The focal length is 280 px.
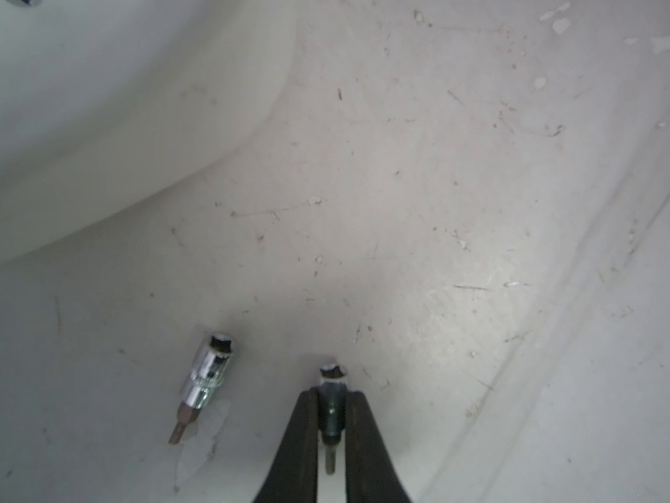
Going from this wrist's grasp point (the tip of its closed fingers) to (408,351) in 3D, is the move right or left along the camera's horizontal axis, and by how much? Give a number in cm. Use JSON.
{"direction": "right", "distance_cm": 2.6}

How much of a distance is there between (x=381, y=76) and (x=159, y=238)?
91 mm

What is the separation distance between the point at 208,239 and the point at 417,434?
0.10 meters

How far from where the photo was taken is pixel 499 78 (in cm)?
9.4

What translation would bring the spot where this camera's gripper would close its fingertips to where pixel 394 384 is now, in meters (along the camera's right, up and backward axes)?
(0.021, 0.005, -0.006)

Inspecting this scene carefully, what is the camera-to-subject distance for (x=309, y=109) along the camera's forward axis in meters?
0.09

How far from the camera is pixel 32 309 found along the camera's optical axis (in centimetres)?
9.8

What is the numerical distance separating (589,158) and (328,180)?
9.1 cm

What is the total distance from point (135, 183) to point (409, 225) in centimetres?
9.1

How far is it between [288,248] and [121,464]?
0.313 ft

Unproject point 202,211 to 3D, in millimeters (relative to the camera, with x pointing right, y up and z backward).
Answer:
(-45, 13, -96)

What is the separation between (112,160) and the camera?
9.1cm

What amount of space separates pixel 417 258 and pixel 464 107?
50mm

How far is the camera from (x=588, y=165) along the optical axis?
97 millimetres

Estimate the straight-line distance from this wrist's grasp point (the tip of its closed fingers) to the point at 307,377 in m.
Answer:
0.01

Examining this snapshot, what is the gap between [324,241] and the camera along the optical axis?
0.319 ft

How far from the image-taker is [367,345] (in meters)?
0.10

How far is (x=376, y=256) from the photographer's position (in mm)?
98

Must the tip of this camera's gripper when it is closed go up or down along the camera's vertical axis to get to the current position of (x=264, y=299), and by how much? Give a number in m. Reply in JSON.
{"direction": "up", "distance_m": 0.034}

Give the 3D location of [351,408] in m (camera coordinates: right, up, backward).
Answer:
(0.005, -0.044, -0.084)

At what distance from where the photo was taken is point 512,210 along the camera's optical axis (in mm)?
98

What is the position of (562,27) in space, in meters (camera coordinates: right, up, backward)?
(0.076, 0.070, -0.093)
